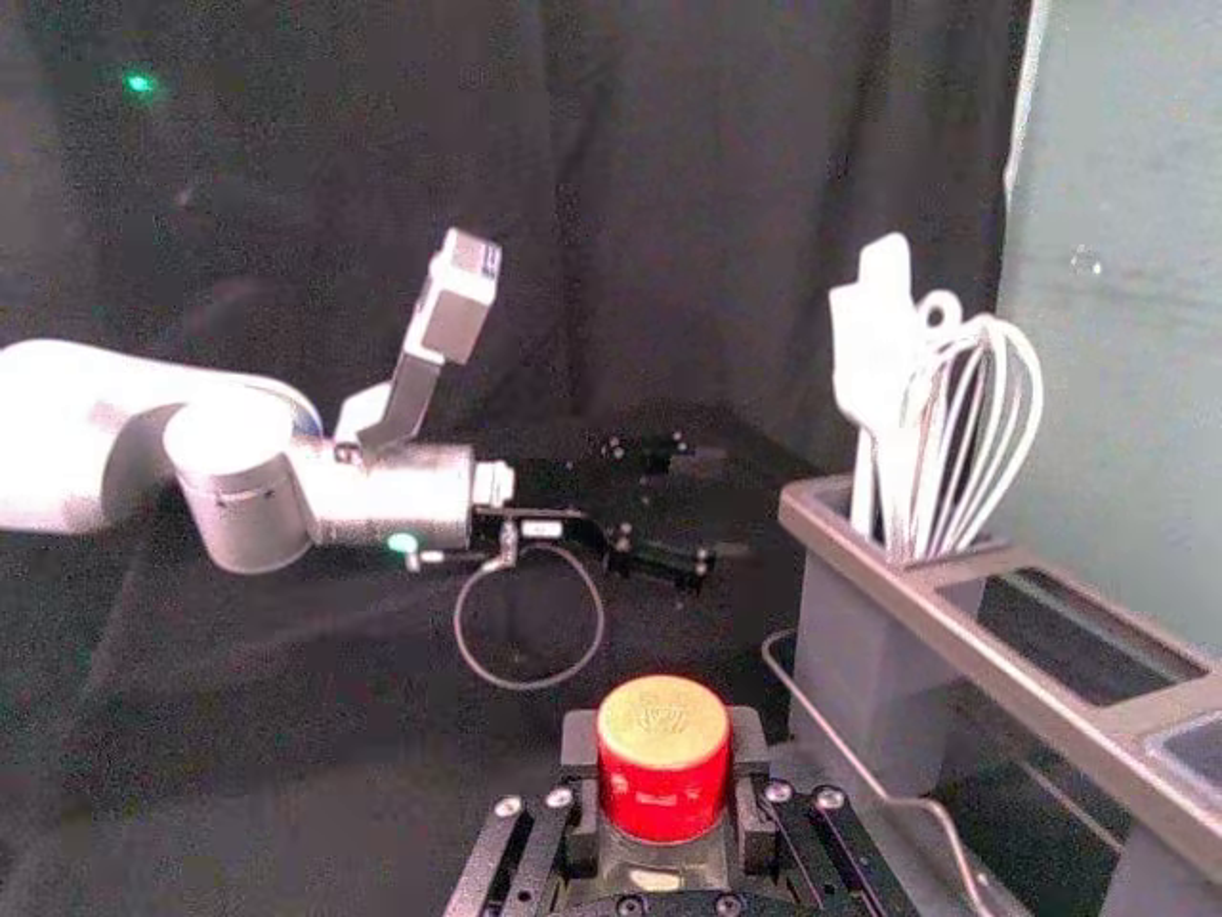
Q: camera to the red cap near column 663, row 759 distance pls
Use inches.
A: 5.3 in
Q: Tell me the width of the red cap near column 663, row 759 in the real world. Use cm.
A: 2.5 cm
